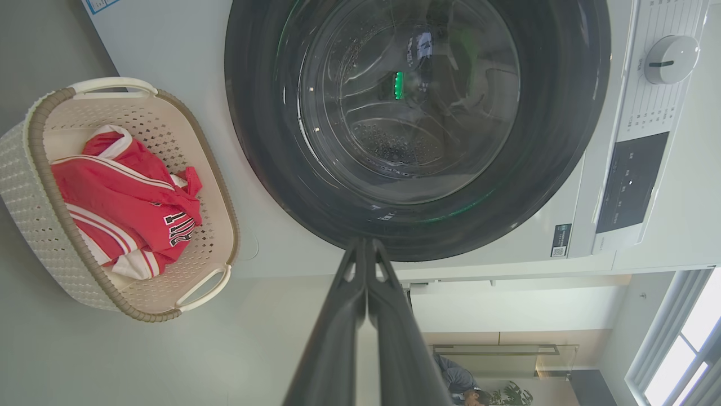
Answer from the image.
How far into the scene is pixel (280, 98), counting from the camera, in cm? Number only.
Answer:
38.8
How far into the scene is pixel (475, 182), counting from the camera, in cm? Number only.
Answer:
41.4
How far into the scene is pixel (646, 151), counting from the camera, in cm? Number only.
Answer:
39.6
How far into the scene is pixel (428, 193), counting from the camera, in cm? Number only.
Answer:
45.1
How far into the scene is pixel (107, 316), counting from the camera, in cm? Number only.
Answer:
41.3
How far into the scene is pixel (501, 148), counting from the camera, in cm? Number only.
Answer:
38.7
